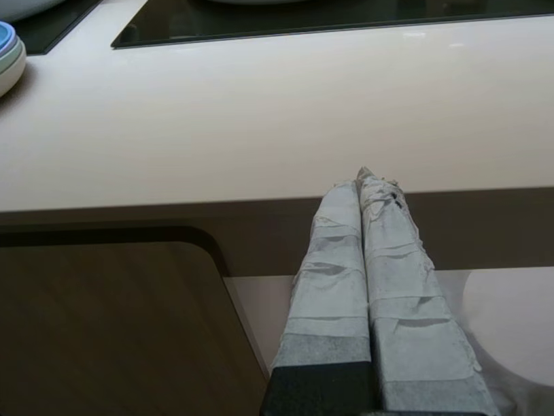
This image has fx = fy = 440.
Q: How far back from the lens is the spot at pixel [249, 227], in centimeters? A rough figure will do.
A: It's about 32 centimeters away.
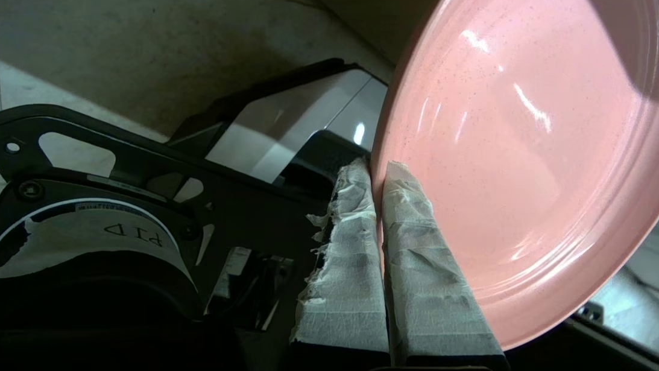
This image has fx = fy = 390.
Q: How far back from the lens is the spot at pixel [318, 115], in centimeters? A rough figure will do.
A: It's about 49 centimeters away.
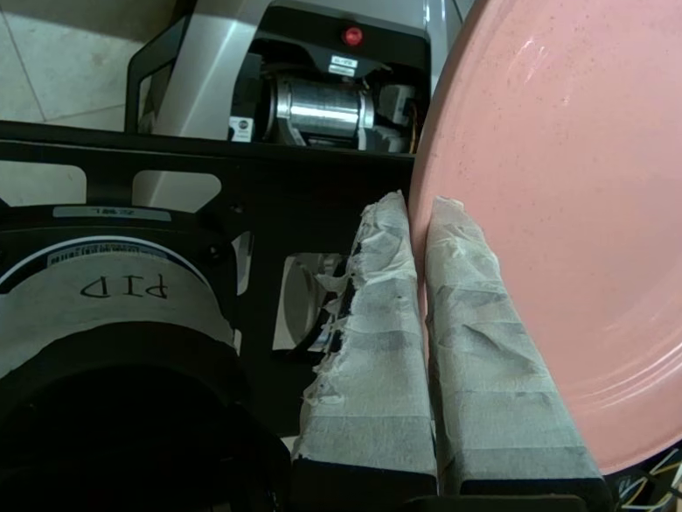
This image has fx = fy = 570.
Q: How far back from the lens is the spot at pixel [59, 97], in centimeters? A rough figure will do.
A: It's about 97 centimeters away.
